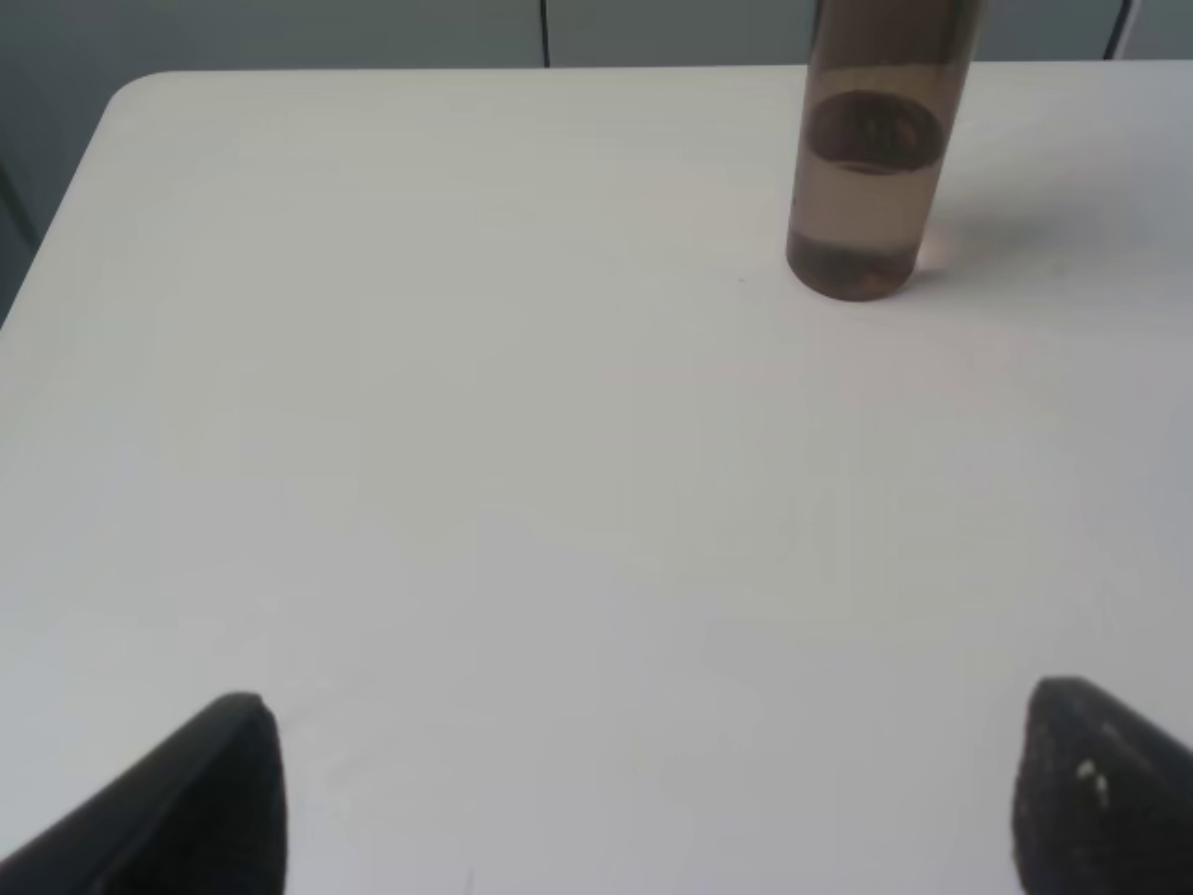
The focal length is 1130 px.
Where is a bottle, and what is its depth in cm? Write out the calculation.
Position in the image: (888, 66)
Edge pixels: (800, 135), (945, 154)
Apparent size = √((945 − 800)² + (154 − 135)²) = 146 px
Actual size ≈ 6.1 cm
Depth = focal length × actual size / apparent size = 1130 × 6.1 / 146 = 47.2 cm
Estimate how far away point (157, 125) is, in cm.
62.9
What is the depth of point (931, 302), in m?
0.54
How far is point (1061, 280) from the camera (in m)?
0.55
